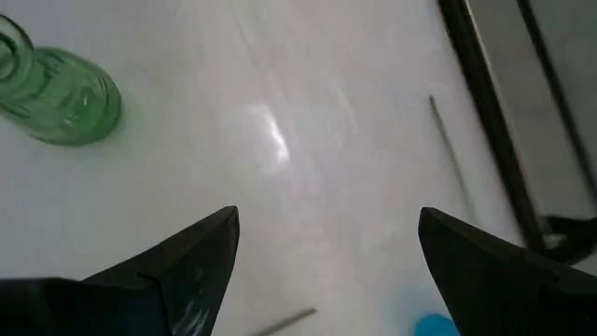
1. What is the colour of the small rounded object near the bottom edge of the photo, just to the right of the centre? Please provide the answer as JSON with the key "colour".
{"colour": "blue"}
2. Would you say point 53,189 sits under 60 centimeters away from the camera?
Yes.
3. Give the depth of the green vase at 55,93 relative to the camera. A rough figure will do.
20 centimeters.
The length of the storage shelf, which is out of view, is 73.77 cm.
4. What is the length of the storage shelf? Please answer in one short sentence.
The length of the storage shelf is 73.77 cm.
5. Can you tell how far point 254,259 is from the camera? A rough figure will do.
31 centimeters.
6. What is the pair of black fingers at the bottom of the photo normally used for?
The black fingers are normally used for grasping and holding objects.
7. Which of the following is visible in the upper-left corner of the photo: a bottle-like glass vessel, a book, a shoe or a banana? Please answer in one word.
Vessel
